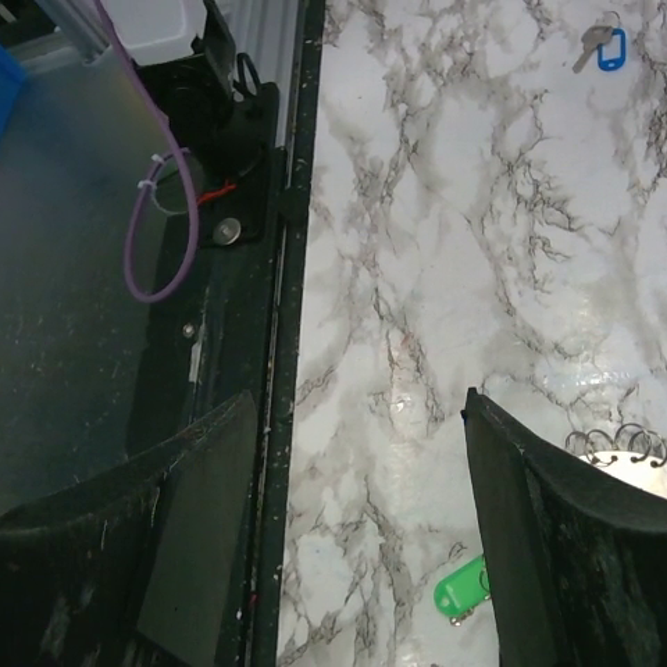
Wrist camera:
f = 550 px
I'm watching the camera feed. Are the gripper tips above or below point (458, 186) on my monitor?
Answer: below
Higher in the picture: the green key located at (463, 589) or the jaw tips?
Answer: the jaw tips
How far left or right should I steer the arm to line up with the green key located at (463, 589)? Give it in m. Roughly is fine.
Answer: 0.06 to the right
